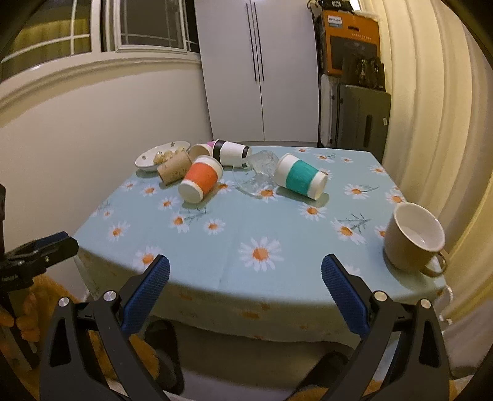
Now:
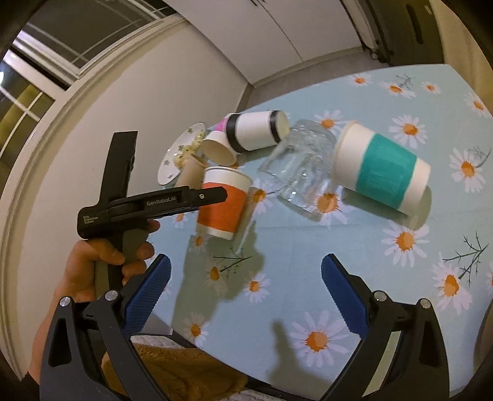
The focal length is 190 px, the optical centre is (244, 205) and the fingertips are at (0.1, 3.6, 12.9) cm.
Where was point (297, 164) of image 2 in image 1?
[252, 175]
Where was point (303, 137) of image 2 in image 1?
[259, 160]
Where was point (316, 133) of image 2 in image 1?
[269, 157]
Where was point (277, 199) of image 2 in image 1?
[235, 188]
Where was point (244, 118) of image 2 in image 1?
[228, 144]
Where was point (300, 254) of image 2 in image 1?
[248, 211]
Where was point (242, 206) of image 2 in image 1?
[211, 186]
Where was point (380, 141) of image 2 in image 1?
[301, 162]
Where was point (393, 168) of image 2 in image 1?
[305, 173]
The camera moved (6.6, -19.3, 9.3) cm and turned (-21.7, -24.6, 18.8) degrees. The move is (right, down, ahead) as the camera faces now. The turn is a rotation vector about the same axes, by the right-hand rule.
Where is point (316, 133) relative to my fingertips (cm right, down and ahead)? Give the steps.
Match in image 1: (269, 157)
Lens distortion: significant, but it mostly cancels in the depth
Without the rotation = (269, 157) rotated by (21.7, 24.6, -18.8) degrees = (339, 25)
Parallax in y = 25 - 133 = -108 px
Pixels from centre = 25 - 205 = -180 px
Depth = (focal length · move down - pixels from centre · move ahead) / parallax = (190 · (-19.3) - (-180) · 9.3) / (-108) = (-3667 - (-1674)) / (-108) = -1993 / (-108) = 18.5 cm
Right of the camera ≈ 7.8 cm
Down from the camera ≈ -7.8 cm
From the fingertips = (right, down, depth) - fingertips = (7.8, -7.8, 18.5) - (0.1, 3.6, 12.9) = (7.7, -11.4, 5.6) cm
Between the fingers? no
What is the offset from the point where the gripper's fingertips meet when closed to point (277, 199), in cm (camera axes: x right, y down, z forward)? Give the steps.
Match in image 1: (235, 188)
Lens distortion: small
Without the rotation = (235, 188) rotated by (21.7, 24.6, -18.8) degrees = (304, 94)
Parallax in y = 94 - 199 = -105 px
Pixels from centre = 94 - 205 = -111 px
Depth = (focal length · move down - pixels from centre · move ahead) / parallax = (190 · (-19.3) - (-111) · 9.3) / (-105) = (-3667 - (-1032.3)) / (-105) = -2634.7 / (-105) = 25.1 cm
Right of the camera = (x - centre x) · depth / focal length = (277 - 244) · 25.1 / 190 = 4.4 cm
Down from the camera = (y - centre y) · depth / focal length = (199 - 205) · 25.1 / 190 = -0.8 cm
From the fingertips = (right, down, depth) - fingertips = (4.4, -0.8, 25.1) - (0.1, 3.6, 12.9) = (4.3, -4.4, 12.2) cm
Between the fingers? no
